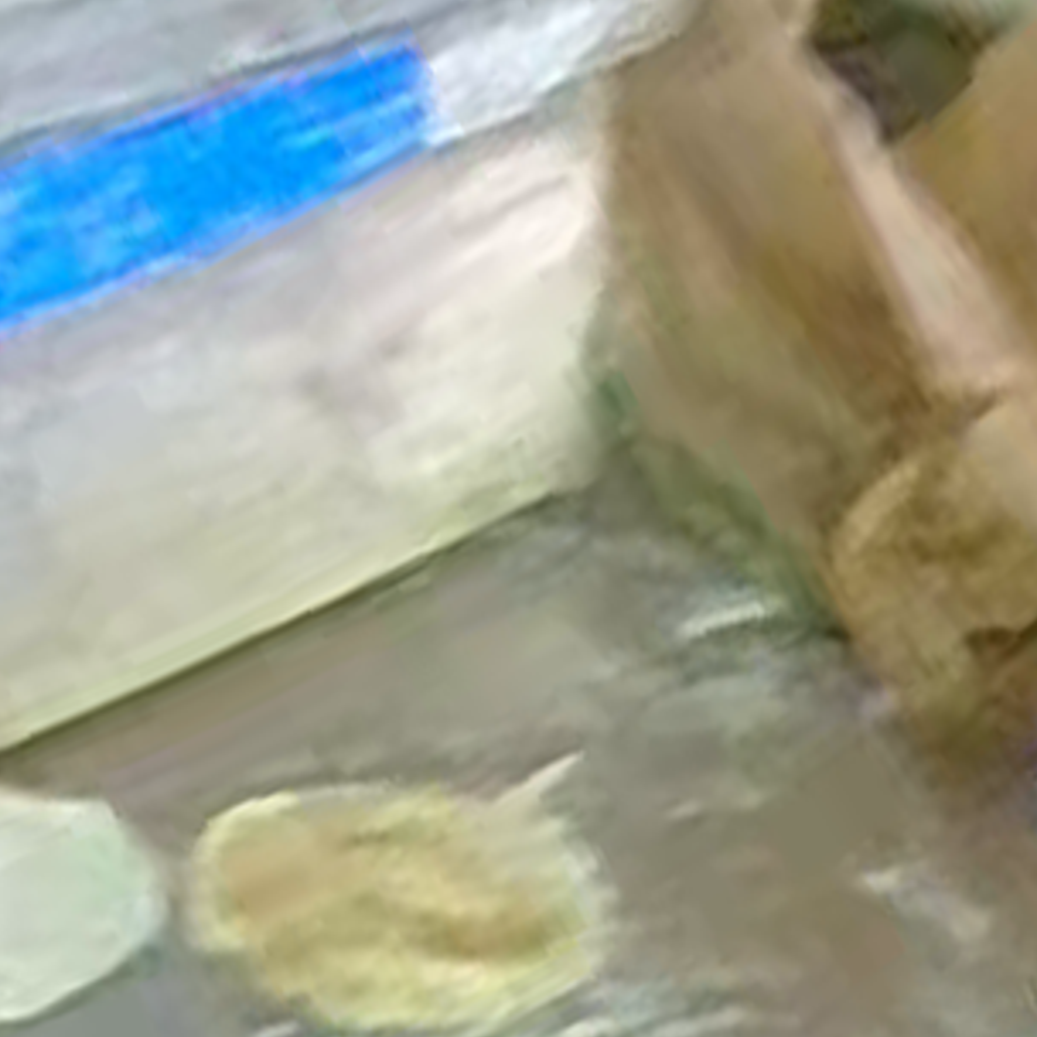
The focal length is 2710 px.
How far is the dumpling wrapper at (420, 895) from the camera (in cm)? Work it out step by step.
Endpoints: (191, 936), (600, 883)
Physical size ≈ 8.2 cm
Apparent size = √((600 − 191)² + (936 − 883)²) = 412 px
Distance = focal length × physical size ÷ apparent size = 2710 × 8.2 ÷ 412 = 53.9 cm
